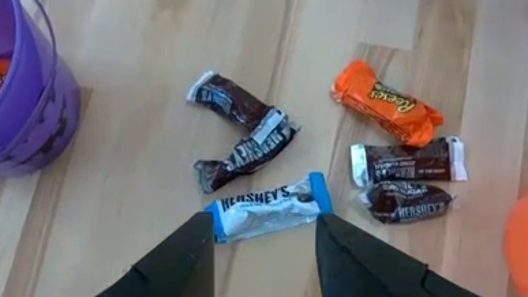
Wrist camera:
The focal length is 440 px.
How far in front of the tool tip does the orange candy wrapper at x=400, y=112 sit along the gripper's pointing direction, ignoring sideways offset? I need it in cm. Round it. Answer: 20 cm
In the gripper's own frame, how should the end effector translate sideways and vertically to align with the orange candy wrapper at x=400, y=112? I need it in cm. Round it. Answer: right 11 cm; down 2 cm
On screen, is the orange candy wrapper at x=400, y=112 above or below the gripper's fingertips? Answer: above
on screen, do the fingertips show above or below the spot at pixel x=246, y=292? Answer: above
